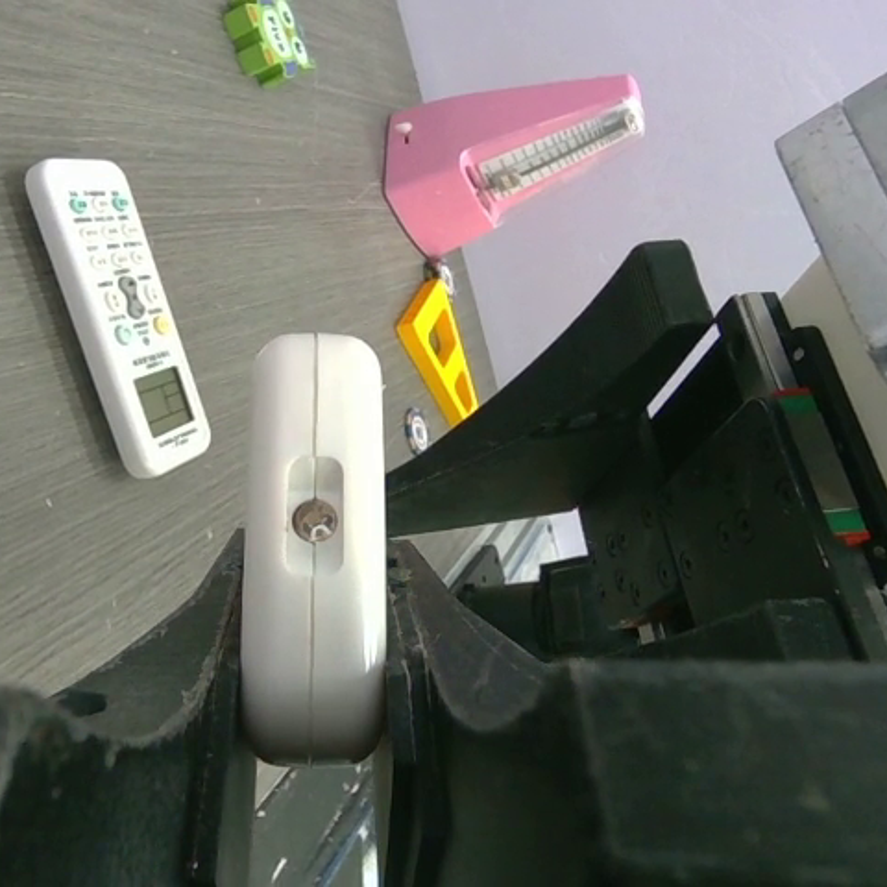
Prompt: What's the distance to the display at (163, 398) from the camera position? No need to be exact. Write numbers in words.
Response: Thirty-four centimetres

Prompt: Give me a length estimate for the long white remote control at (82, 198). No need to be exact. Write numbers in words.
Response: Thirteen centimetres

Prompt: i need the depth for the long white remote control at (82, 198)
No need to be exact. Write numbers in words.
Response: Thirty-two centimetres

